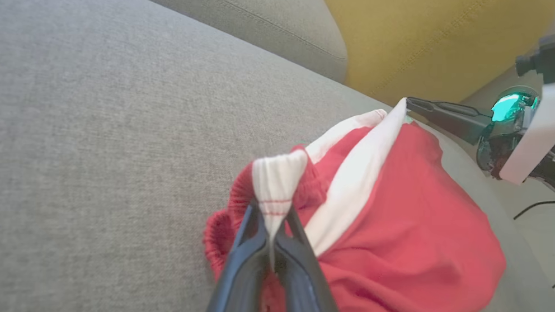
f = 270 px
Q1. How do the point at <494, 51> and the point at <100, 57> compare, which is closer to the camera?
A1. the point at <100, 57>

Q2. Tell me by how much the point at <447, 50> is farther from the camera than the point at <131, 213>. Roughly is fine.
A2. 44cm

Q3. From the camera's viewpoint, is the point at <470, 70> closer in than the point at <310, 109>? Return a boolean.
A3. false

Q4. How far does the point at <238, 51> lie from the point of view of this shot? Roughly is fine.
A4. 25cm

